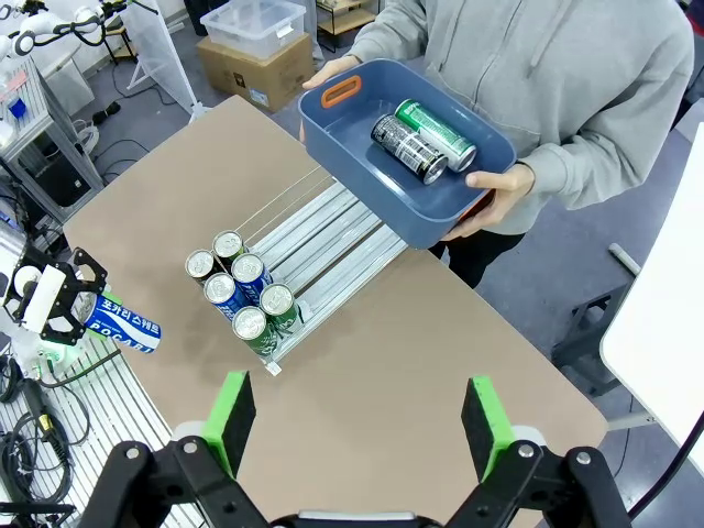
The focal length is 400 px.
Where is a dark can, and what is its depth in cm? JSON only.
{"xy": [392, 132], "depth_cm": 56.0}
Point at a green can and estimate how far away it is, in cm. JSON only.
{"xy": [460, 153], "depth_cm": 52.9}
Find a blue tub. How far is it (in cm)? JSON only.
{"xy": [341, 110], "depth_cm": 61.2}
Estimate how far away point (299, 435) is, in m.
0.635
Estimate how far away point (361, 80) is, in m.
0.582
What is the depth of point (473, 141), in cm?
54.6
